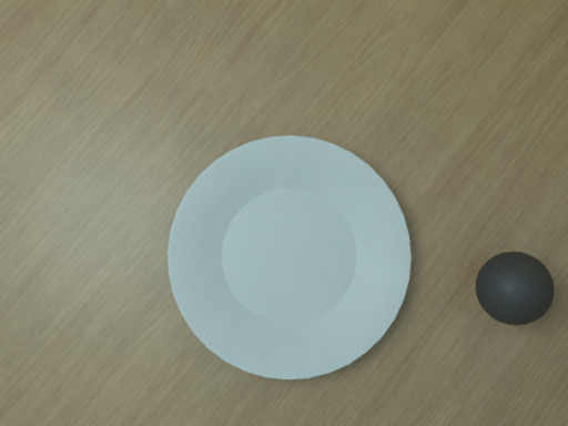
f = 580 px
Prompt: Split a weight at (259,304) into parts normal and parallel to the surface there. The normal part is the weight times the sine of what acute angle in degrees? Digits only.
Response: 90

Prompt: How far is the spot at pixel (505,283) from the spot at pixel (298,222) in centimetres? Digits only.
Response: 19.3

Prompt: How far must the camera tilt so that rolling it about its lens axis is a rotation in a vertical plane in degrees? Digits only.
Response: 84

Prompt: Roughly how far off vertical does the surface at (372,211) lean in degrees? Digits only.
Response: 68

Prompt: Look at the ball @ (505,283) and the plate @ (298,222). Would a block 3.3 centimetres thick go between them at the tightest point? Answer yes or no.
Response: yes

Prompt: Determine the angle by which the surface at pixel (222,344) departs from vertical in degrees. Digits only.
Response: 68

